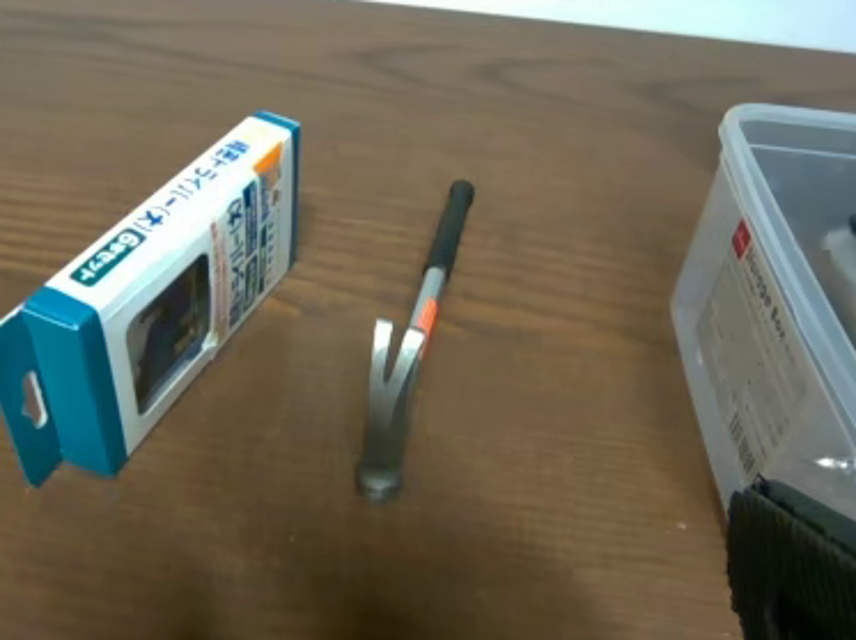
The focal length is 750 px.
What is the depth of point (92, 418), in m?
0.24
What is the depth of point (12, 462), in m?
0.27
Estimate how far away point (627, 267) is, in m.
0.37
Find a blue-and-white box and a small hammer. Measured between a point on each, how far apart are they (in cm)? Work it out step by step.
Blue-and-white box: pixel (148, 294), depth ≈ 23.8 cm
Small hammer: pixel (402, 363), depth ≈ 23.7 cm
Gap in the image plane ≈ 8.4 cm
Depth gap = 23.8 - 23.7 = 0.1 cm
Distance = √(gap in the image plane² + depth gap²) = √(8.4² + 0.1²) = 8.4 cm
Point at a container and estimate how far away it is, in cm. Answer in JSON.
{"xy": [802, 342], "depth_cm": 20.7}
